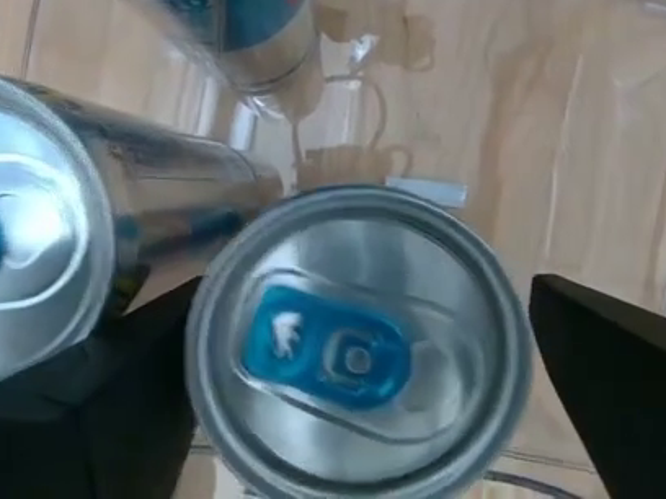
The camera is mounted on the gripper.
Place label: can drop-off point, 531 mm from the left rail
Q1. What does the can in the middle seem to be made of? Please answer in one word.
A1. Metal

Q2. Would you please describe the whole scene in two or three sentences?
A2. A silver-topped can with a blue pull tab sits between two dark gripper fingers. Another can is at the left edge, and part of a third is visible near the top. The surface beneath them looks like pale wood with shiny reflections.

Q3. What lateral offset do the fingertips have to make up to be aligned with the silver can tops located at (x=356, y=344)?
A3. Left by 0.006 m

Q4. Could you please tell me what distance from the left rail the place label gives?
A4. 531 mm

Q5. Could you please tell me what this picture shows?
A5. It shows a close view from above of a drink can between two dark gripper fingers, with other cans nearby on a wood-look surface.

